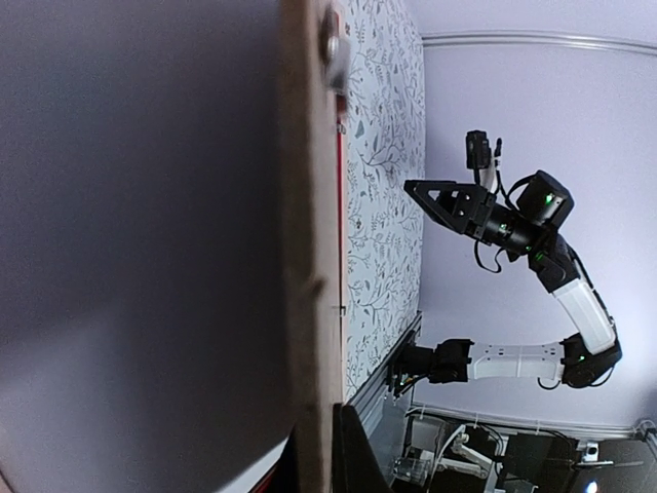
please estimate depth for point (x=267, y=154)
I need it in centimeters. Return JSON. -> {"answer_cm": 23}
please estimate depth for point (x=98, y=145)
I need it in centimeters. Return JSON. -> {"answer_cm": 13}
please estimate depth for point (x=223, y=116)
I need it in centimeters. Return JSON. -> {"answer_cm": 19}
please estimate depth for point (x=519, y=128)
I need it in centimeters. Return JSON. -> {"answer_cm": 75}
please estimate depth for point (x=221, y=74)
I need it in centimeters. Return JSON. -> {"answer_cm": 18}
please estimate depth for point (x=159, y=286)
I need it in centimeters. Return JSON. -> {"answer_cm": 16}
